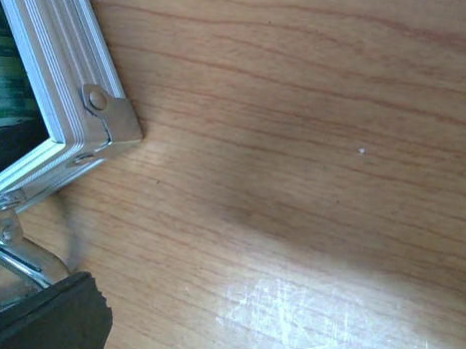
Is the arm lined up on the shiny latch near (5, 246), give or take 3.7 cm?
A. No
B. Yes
A
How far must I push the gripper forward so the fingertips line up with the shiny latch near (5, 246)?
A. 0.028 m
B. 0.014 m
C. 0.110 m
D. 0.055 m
A
